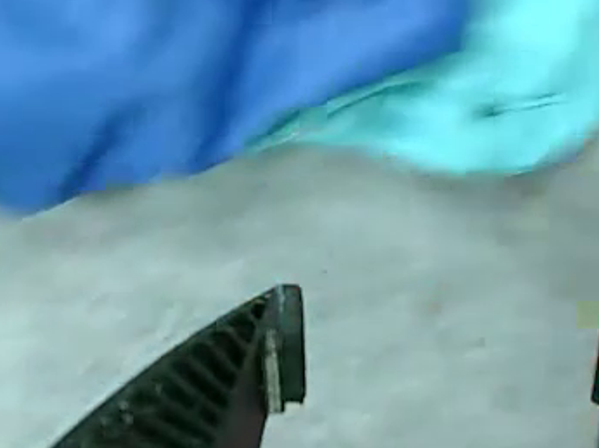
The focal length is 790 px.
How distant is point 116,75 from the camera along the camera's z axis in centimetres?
18.8

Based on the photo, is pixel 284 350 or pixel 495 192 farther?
pixel 495 192

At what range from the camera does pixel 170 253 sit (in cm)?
26.2

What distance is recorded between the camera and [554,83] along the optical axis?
9.10 inches

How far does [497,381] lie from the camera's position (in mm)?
266

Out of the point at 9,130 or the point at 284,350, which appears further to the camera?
the point at 9,130

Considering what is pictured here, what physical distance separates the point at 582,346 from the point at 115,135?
0.17m

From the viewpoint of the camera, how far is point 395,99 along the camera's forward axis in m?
0.24

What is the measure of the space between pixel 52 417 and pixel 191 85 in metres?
0.14

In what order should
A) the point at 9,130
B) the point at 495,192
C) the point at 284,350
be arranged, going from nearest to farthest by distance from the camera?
the point at 284,350, the point at 9,130, the point at 495,192

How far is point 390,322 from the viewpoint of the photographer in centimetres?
26.4

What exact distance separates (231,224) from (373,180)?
0.160 feet

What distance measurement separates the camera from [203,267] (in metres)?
0.26

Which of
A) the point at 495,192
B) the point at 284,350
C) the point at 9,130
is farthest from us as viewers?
the point at 495,192

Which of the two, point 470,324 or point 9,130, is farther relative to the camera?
point 470,324

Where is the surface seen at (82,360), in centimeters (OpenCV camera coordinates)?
(-7.2, 4.5, 26.9)

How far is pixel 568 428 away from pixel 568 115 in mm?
109

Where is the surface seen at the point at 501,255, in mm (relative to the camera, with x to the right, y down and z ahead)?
(67, 10, 258)

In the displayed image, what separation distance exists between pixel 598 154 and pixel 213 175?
0.12 metres

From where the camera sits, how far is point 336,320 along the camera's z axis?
0.867 feet

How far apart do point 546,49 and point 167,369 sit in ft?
0.55

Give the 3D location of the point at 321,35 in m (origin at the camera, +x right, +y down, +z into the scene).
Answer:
(0.006, -0.048, 0.199)

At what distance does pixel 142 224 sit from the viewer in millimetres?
261
